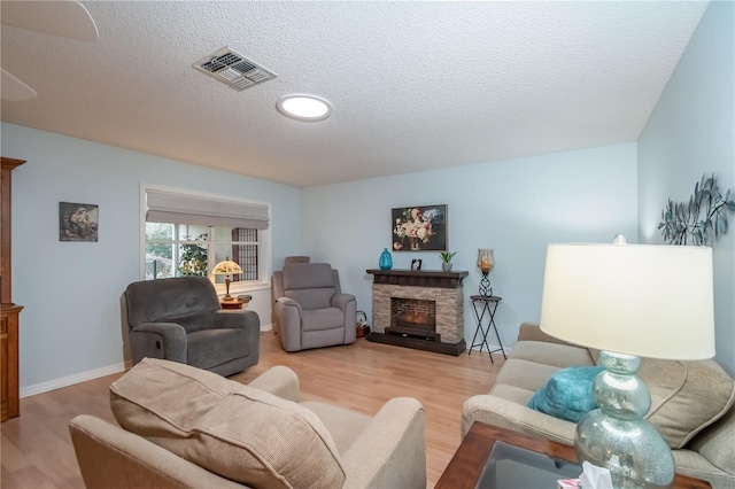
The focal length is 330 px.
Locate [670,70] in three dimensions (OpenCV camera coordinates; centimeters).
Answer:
(176, -101, 191)

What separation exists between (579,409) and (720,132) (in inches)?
49.0

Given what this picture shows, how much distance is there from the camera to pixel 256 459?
66 centimetres

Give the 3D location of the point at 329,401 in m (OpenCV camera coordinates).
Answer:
(-0.30, 1.24, 2.60)

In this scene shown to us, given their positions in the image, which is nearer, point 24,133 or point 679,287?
point 679,287

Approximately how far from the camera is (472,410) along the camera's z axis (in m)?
1.31

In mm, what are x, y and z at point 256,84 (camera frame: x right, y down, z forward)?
(-686, -992, 2035)

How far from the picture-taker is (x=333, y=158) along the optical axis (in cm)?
371

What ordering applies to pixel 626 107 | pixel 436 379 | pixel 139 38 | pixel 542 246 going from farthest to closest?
pixel 542 246
pixel 436 379
pixel 626 107
pixel 139 38

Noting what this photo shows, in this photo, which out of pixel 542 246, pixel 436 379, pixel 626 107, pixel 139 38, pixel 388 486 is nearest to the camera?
pixel 388 486

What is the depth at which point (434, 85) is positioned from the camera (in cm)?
207

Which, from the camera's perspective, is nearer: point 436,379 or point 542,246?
point 436,379

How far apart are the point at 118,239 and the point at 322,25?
123 inches

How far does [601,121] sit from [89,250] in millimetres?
4710

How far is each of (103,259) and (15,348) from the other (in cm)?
105

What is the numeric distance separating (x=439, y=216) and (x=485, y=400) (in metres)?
3.06

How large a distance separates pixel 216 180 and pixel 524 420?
422 centimetres

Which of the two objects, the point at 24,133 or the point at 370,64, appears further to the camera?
the point at 24,133

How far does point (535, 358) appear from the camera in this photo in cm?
226

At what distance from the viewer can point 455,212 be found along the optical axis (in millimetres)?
4141

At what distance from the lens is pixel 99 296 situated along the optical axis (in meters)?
3.20

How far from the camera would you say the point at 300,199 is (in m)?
5.51

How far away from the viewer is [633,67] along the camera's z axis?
1882mm
